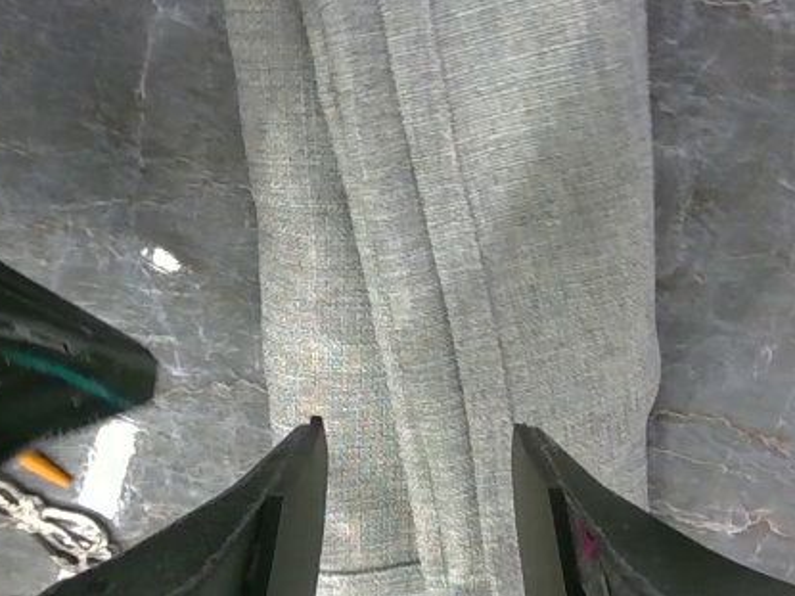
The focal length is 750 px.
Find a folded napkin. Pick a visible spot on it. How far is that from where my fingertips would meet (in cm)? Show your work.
Where the fingertips would meet: at (418, 442), depth ≈ 14.9 cm
Folded napkin: at (451, 163), depth ≈ 16.4 cm
Forward = object depth - fingertip depth = 16.4 - 14.9 = 1.5 cm
Right of the fingertips ≈ 0.7 cm
Down from the fingertips ≈ -5.9 cm
Straight-line distance = √(forward² + right² + down²) = √(1.5² + 0.7² + (-5.9)²) = 6.1 cm
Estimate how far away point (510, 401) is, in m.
0.179
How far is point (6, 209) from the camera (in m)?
0.201
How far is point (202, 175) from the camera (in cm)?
19.2
